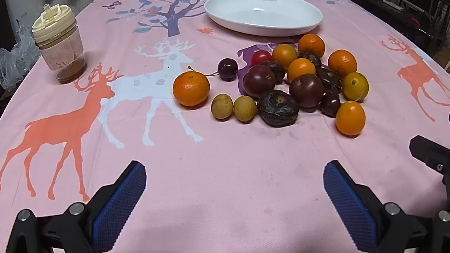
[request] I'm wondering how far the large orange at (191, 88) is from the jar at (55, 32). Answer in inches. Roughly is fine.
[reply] 9 in
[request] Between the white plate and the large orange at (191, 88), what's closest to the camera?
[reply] the large orange
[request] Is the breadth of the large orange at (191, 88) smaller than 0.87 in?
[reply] no
